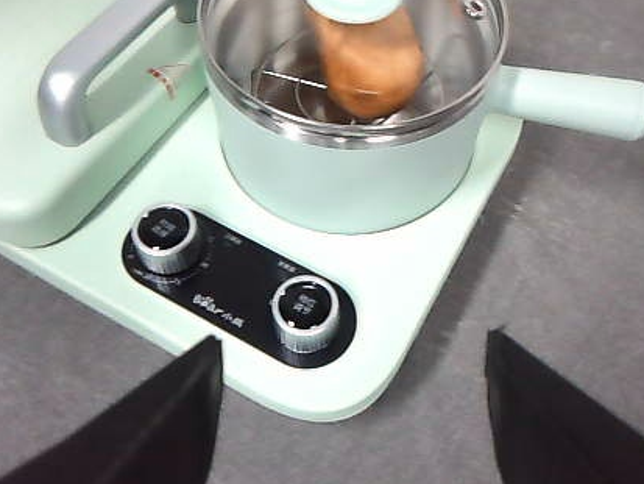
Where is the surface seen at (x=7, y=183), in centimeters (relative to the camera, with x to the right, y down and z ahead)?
(-16.0, -3.0, 36.6)

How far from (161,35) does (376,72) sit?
0.133 m

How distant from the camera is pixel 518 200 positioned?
0.467 metres

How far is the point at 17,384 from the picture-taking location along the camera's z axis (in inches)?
15.93

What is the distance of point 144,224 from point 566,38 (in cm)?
37.1

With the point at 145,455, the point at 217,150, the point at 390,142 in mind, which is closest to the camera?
the point at 145,455

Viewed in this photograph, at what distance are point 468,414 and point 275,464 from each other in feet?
0.356

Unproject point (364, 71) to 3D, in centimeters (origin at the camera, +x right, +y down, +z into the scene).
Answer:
(2.1, -8.7, 35.3)

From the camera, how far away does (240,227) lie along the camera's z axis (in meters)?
0.392

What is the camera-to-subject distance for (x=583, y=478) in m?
0.082

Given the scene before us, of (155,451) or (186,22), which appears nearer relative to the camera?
(155,451)

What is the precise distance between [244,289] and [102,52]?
142 mm

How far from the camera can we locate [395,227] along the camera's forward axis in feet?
1.279

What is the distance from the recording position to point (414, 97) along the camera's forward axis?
36.8 cm

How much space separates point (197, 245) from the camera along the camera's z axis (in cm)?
36.9

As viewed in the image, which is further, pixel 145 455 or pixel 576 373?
pixel 576 373

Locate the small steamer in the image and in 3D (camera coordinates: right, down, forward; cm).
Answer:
(356, 169), at (1.6, -3.5, 33.5)

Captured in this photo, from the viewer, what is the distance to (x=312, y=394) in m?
0.343
